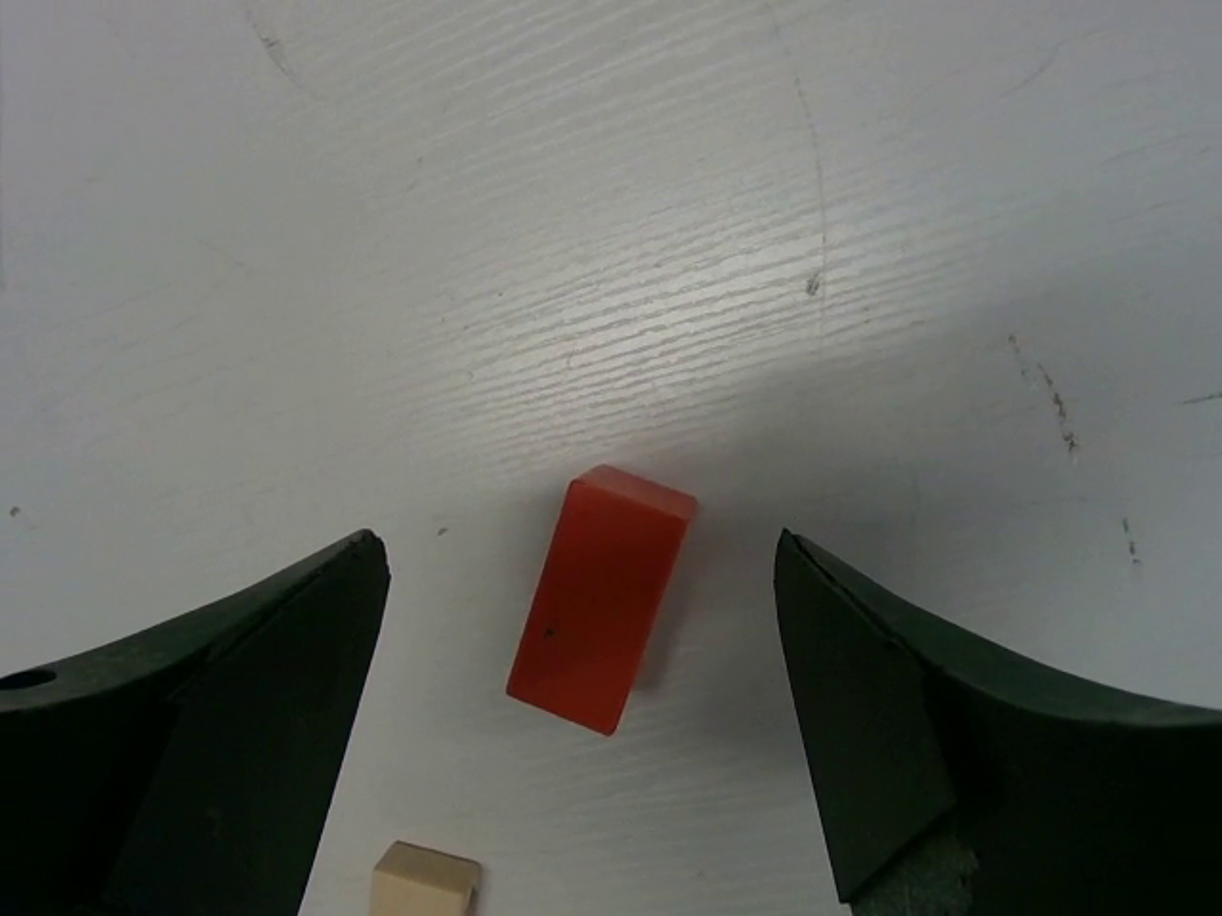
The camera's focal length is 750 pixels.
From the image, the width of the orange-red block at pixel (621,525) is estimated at 3.0 cm.
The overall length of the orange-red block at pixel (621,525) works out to 6.3 cm.
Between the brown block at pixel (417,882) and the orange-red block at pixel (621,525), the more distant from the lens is the brown block.
